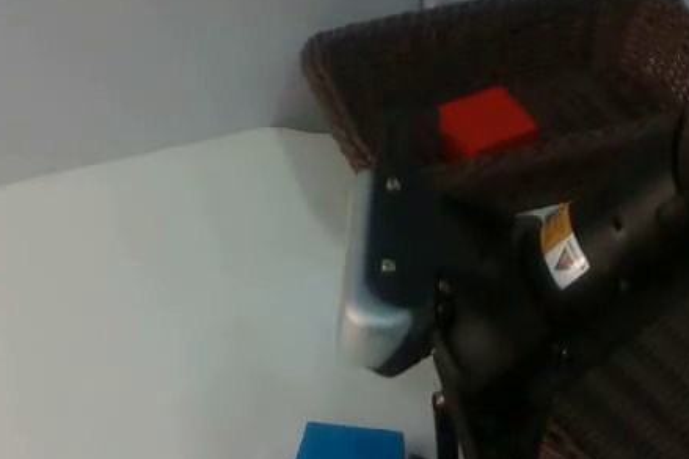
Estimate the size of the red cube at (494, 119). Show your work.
Physical size ≈ 6.0 cm
Opposite edges: (440, 137), (526, 110)
Apparent size = √((526 - 440)² + (137 - 110)²) = 90 px
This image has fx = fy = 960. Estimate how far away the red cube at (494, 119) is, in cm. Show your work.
Depth = focal length × physical size / apparent size = 960 × 6.0 / 90 = 64.0 cm
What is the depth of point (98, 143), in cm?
69.1
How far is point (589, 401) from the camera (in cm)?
52.6
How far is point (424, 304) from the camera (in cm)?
32.3
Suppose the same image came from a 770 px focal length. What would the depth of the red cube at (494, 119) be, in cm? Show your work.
Depth = focal length × physical size / apparent size = 770 × 6.0 / 90 = 51.3 cm
